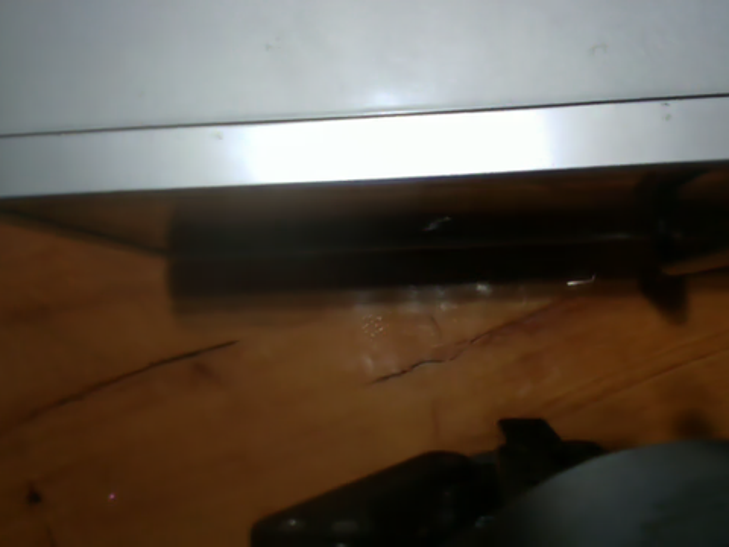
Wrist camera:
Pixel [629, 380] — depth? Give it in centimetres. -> About 49.7 centimetres.
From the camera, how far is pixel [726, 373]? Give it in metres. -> About 0.489 metres.
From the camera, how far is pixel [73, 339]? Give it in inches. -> About 21.7 inches.
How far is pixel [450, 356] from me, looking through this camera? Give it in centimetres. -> About 51.4 centimetres.
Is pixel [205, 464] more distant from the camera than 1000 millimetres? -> Nope.
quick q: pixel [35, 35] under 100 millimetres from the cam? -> Nope.
